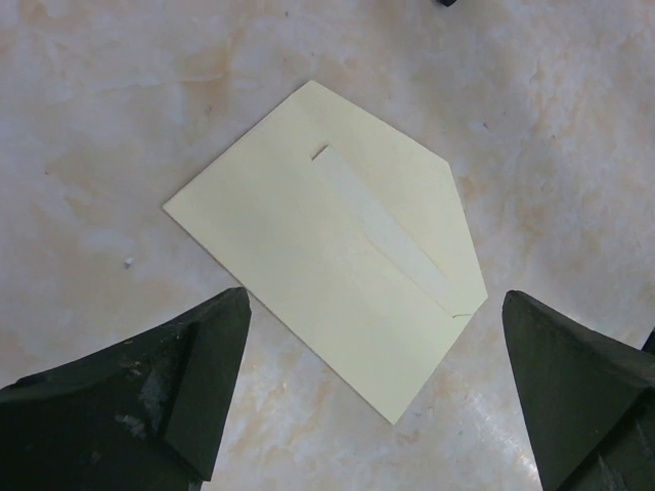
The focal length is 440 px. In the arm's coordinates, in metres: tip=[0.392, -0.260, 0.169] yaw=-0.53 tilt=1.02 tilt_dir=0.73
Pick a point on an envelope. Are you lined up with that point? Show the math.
Envelope: at (321, 209)
Spot straight below the gripper: (266, 291)
Error right in the picture: about 0.037 m
Error up in the picture: about 0.056 m
Picture right, in the arm's axes = (cos(yaw), sin(yaw)) = (cos(-0.53), sin(-0.53)) = (0.863, -0.506)
Picture up, in the arm's axes = (-sin(yaw), cos(yaw)) = (0.506, 0.863)
Move = error right * picture right + error up * picture up = 0.037 * (0.863, -0.506) + 0.056 * (0.506, 0.863) = (0.060, 0.030) m
New position = tip + move = (0.392, -0.260) + (0.060, 0.030) = (0.452, -0.230) m
Length of the move = sqrt(0.060^2 + 0.030^2) = 0.067 m
Lined up (within 0.02 m)? 0.067 >= 0.02, so no
